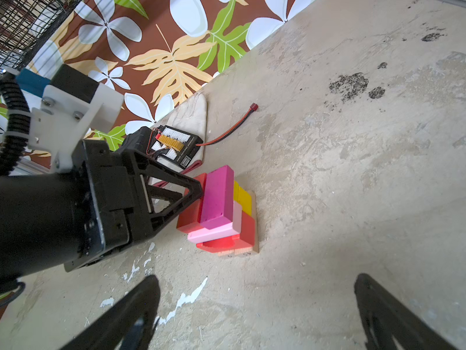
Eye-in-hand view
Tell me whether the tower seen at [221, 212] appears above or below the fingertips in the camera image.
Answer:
above
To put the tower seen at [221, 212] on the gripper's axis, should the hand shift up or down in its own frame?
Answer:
down
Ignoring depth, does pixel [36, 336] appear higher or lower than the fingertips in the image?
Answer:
lower
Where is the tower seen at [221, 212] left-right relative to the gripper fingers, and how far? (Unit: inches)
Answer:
1.2 inches to the left
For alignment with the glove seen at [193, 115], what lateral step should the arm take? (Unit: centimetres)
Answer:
14.5 centimetres to the left
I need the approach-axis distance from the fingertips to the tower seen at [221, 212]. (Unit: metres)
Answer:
0.087 metres
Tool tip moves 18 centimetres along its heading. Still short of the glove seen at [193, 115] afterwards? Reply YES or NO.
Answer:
YES
